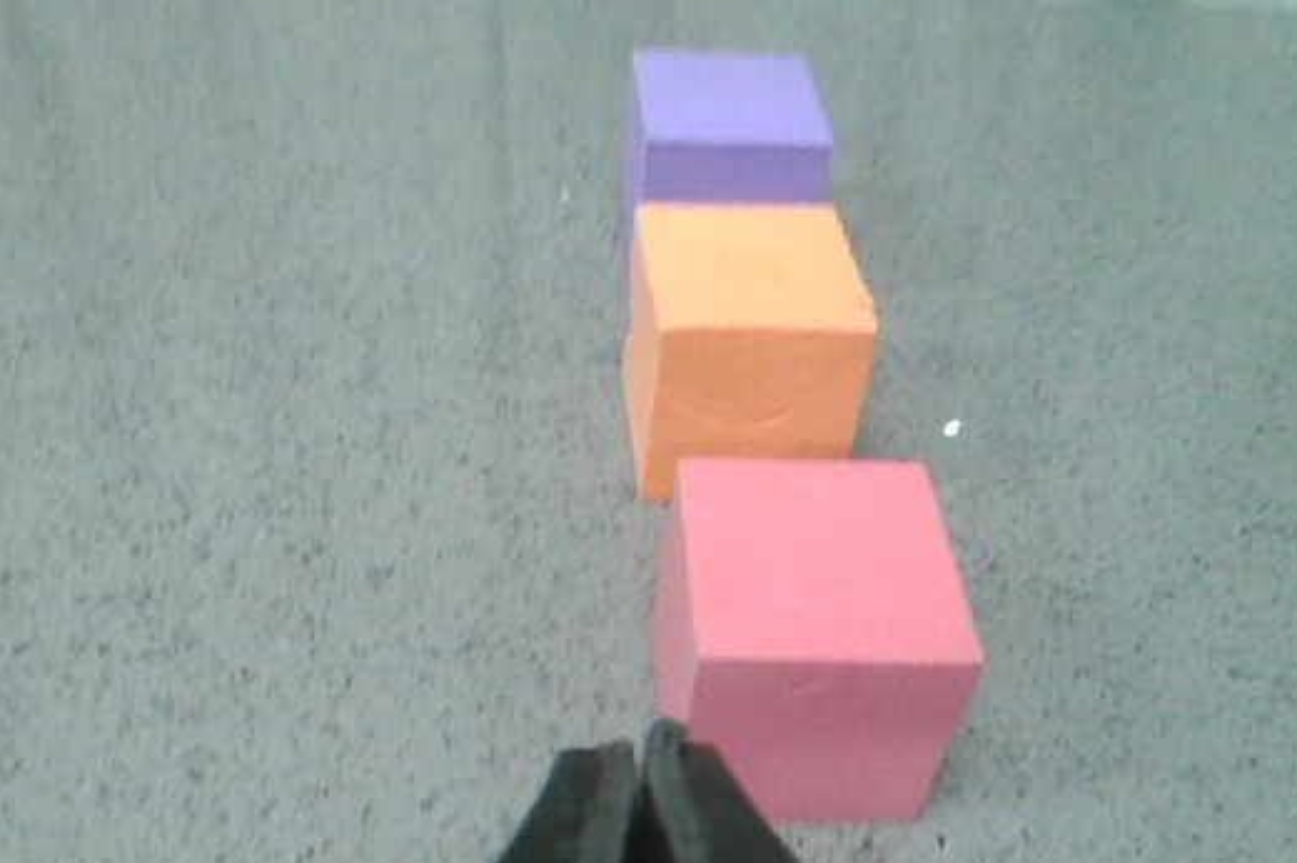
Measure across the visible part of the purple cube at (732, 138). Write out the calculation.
Real span ≈ 6.6 cm
Endpoints: (629, 138), (831, 138)
Span in pixels = 831 - 629 = 202 px
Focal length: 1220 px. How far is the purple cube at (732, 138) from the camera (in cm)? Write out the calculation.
Distance = focal length · real span / span in pixels = 1220 · 6.6 / 202 = 39.9 cm
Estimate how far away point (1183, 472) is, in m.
0.385
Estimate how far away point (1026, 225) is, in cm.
48.3
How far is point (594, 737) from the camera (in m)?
0.309
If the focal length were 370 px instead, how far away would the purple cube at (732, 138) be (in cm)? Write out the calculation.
Distance = focal length · real span / span in pixels = 370 · 6.6 / 202 = 12.1 cm
